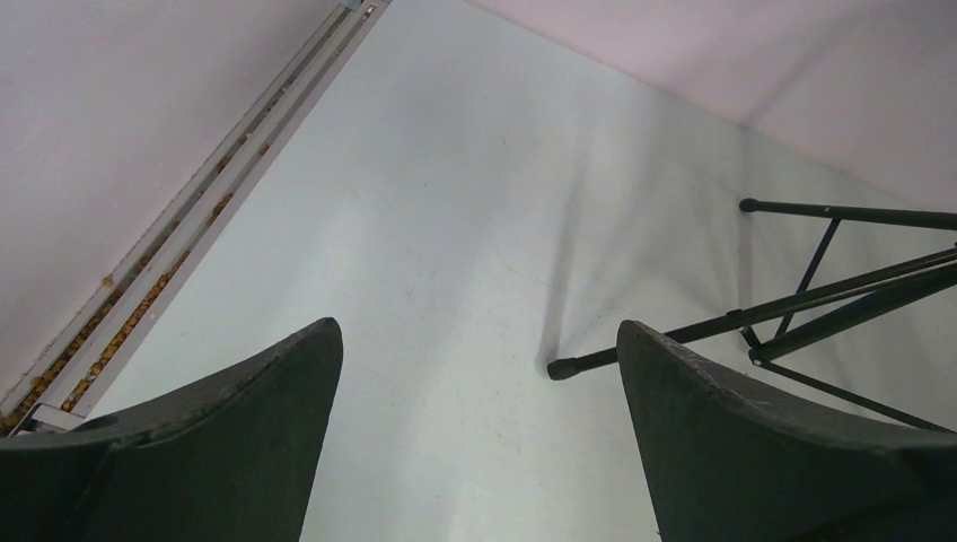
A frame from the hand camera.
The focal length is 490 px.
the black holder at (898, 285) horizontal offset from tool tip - right 291 mm
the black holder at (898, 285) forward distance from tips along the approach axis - 122 mm
